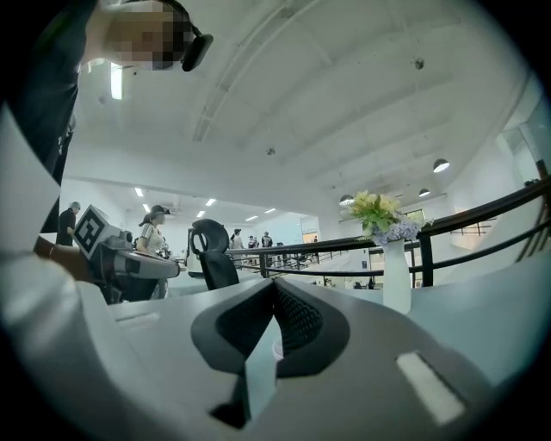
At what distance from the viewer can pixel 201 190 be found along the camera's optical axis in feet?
8.229

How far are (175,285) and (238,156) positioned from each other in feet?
10.434

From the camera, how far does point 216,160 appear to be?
276.5cm

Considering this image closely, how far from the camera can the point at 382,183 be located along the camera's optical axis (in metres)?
4.097

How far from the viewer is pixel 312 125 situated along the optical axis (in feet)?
8.653

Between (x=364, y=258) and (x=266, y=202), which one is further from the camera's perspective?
(x=364, y=258)

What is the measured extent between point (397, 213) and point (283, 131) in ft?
10.485

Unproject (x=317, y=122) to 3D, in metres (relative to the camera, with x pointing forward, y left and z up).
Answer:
(2.559, -0.947, 2.190)

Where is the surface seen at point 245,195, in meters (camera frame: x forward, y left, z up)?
(3.221, 0.775, 0.537)

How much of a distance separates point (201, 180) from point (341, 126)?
3524 millimetres

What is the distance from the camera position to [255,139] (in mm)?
2889

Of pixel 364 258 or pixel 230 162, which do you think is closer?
pixel 230 162

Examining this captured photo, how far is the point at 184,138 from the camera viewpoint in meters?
2.293

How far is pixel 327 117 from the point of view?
2.416 meters

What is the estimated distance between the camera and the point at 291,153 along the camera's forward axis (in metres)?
3.584

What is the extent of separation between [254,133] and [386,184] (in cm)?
504.0

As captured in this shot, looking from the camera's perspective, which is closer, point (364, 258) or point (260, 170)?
point (260, 170)

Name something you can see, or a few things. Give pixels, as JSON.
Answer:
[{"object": "cups", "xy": [275, 349]}]
